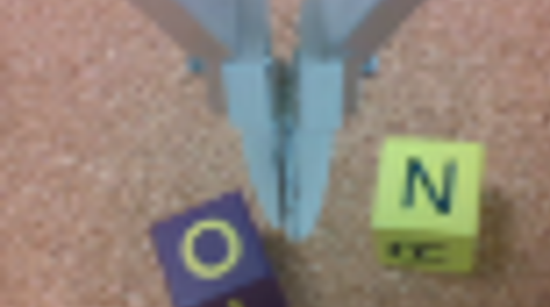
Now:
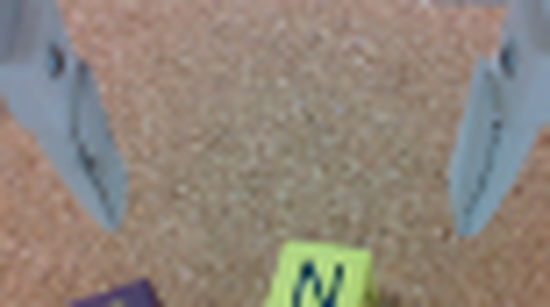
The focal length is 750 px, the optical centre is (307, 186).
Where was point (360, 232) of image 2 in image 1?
[452, 123]
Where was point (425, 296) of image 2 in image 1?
[531, 187]
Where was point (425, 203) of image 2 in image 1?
[518, 87]
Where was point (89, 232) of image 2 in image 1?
[152, 142]
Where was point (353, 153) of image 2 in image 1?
[431, 37]
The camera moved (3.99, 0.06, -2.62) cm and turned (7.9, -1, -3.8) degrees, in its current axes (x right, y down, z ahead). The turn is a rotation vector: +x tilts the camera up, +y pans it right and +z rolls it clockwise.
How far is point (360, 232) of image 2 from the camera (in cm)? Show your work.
Match in image 1: (452, 123)
Lens distortion: small
Without the rotation = (452, 123) rotated by (-7.9, 1, 3.8) degrees = (466, 237)
Shift in x = 466 - 360 = 106 px
Pixels from centre = 466 - 307 = 159 px
Depth = (focal length × move right - pixels from centre × move ahead) / shift = (750 × 3.99 - 159 × (-2.62)) / 106 = (2992.5 - (-416.58)) / 106 = 3409.08 / 106 = 32.2 cm
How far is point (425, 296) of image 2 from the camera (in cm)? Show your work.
Match in image 1: (531, 187)
Lens distortion: small
Without the rotation = (531, 187) rotated by (-7.9, 1, 3.8) degrees = (544, 307)
Shift in x = 544 - 425 = 119 px
Pixels from centre = 544 - 307 = 237 px
Depth = (focal length × move right - pixels from centre × move ahead) / shift = (750 × 3.99 - 237 × (-2.62)) / 119 = (2992.5 - (-620.94)) / 119 = 3613.44 / 119 = 30.4 cm
